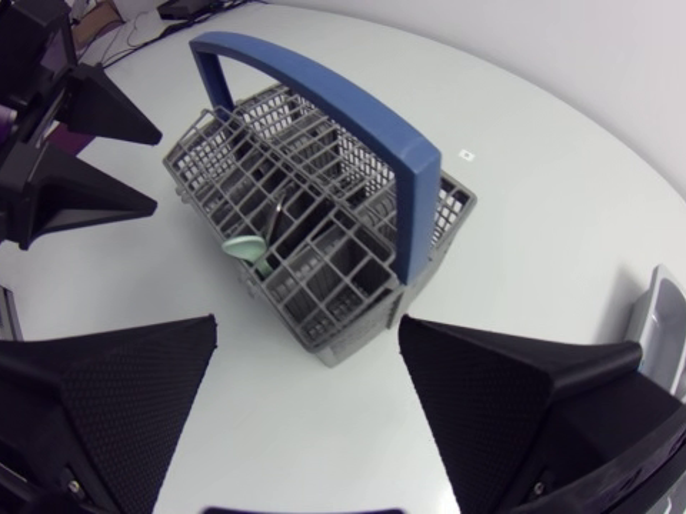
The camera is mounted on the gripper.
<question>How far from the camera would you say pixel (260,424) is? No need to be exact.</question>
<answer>26 cm</answer>
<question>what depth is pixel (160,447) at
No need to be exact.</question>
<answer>6 cm</answer>
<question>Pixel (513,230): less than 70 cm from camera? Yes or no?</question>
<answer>yes</answer>
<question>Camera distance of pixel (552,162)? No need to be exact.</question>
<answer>37 cm</answer>
